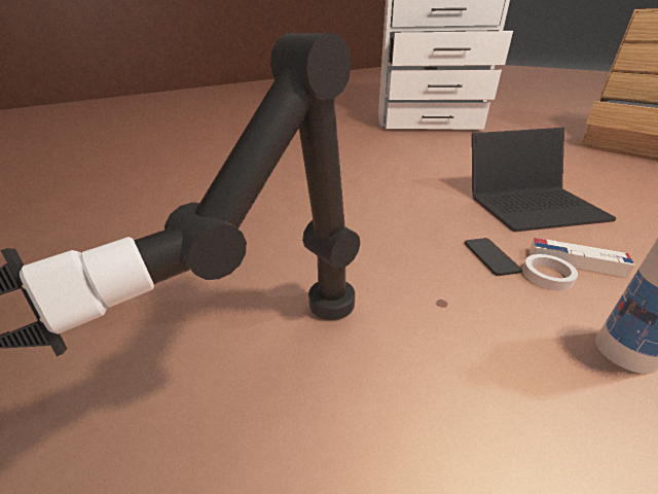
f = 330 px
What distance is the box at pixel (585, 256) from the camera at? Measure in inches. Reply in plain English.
Around 29.1in.
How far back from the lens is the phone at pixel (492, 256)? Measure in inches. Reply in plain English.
I'd say 31.0in.
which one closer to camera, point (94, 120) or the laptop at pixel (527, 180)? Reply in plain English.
I'd say the laptop at pixel (527, 180).
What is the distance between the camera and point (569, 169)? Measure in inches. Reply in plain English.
That's 50.1in.
